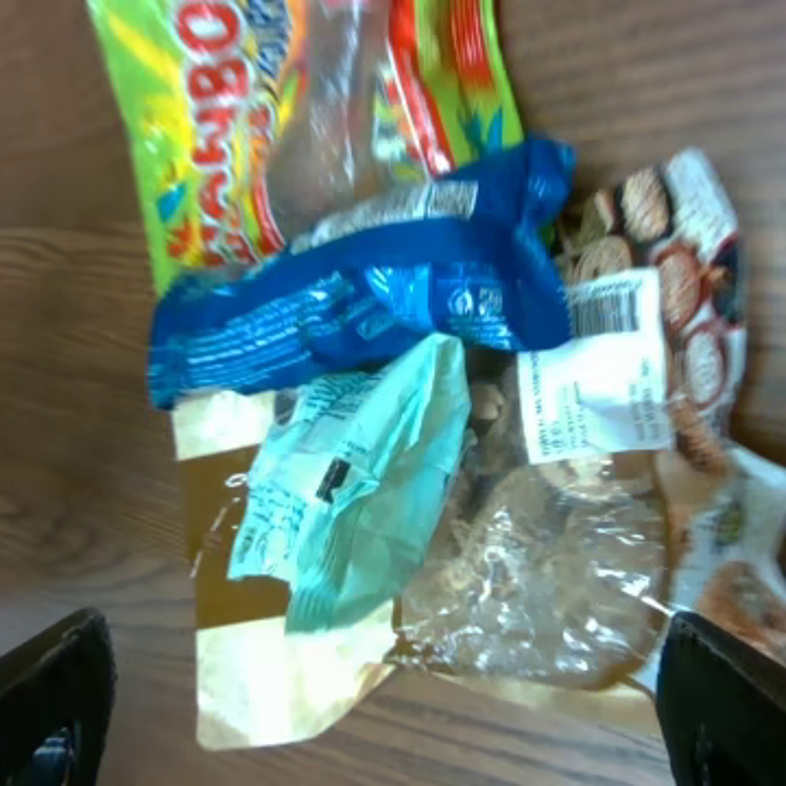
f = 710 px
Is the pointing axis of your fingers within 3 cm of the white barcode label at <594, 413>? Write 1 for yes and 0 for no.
0

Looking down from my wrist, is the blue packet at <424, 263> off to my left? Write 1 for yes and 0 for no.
0

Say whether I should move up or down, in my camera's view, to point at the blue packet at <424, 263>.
Up

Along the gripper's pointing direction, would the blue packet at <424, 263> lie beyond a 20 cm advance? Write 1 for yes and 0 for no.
0

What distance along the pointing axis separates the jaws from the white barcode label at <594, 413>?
~9.6 cm

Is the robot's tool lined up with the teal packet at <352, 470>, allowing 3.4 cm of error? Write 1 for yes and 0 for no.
1

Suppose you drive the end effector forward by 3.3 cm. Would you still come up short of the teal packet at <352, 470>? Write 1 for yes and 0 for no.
1

